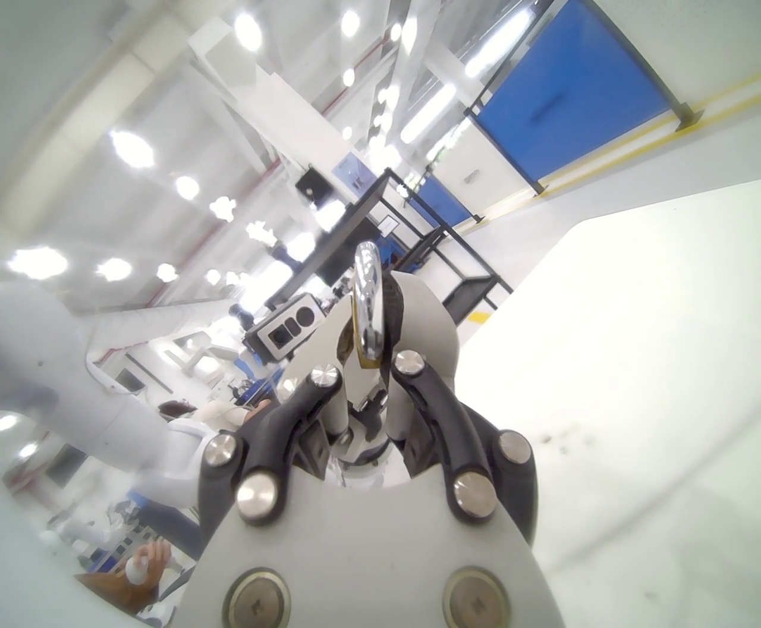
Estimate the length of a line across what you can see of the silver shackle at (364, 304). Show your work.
Actual size ≈ 1.1 cm
Edges: (352, 305), (382, 304)
Apparent size = √((382 − 352)² + (305 − 304)²) = 30 px
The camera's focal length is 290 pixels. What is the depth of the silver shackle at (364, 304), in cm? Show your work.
Depth = focal length × actual size / apparent size = 290 × 1.1 / 30 = 10.6 cm
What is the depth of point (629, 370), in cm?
28.6
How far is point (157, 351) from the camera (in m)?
4.894
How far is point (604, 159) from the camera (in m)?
2.152
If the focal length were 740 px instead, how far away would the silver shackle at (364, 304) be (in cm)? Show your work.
Depth = focal length × actual size / apparent size = 740 × 1.1 / 30 = 27.1 cm
